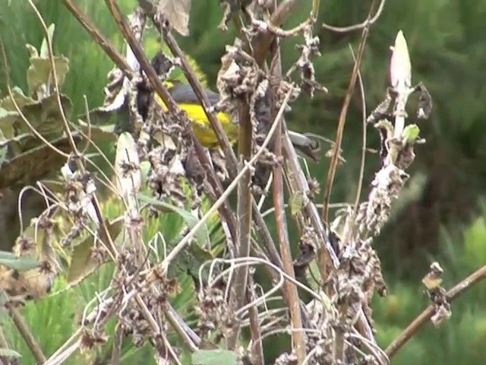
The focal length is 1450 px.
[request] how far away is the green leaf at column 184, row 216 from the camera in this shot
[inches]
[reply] 38.5 in
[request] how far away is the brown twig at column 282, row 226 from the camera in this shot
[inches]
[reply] 39.1 in
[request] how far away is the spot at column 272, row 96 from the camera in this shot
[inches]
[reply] 36.5 in
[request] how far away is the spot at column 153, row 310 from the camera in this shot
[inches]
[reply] 38.3 in
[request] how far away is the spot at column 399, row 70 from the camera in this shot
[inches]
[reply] 39.0 in
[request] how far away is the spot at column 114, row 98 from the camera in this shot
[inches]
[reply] 40.9 in
